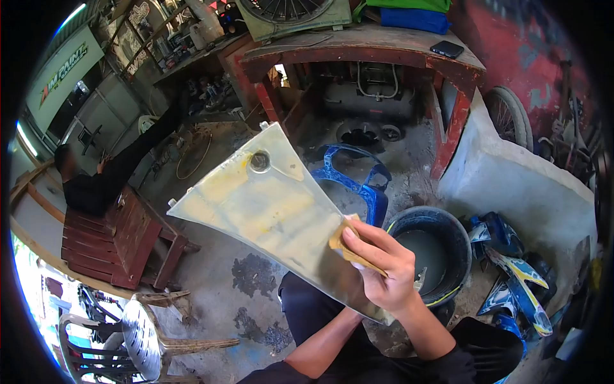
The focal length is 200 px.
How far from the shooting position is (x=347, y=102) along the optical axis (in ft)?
3.088

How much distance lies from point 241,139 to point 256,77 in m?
0.839

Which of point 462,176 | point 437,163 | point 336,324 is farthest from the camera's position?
point 437,163

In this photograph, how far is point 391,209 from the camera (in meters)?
0.864

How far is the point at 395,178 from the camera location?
92.2 cm

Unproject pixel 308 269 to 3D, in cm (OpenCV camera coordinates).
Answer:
(-0.2, 6.8, 18.1)

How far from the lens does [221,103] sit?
1.089 metres

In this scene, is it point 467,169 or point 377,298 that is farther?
point 467,169

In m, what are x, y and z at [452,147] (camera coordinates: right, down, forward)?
(0.543, -0.193, 0.594)

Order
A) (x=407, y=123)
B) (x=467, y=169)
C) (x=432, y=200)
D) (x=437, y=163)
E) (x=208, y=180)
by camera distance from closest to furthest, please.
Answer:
(x=208, y=180) < (x=467, y=169) < (x=437, y=163) < (x=432, y=200) < (x=407, y=123)

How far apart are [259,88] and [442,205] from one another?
0.905 m

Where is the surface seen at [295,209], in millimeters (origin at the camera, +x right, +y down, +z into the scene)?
(-13, 9, 165)

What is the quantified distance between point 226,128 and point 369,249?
165.7cm

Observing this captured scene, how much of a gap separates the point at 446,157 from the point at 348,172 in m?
0.517

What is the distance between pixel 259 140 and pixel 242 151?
0.049ft

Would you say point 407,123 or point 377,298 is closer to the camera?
point 377,298

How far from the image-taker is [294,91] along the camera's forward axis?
42.07 inches

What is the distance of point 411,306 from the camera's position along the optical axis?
0.211 meters

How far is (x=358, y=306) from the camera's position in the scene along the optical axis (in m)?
0.243

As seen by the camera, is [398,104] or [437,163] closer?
[437,163]

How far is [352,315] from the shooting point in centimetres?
28.8

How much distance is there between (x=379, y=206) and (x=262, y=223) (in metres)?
0.572

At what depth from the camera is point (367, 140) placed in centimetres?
104.1
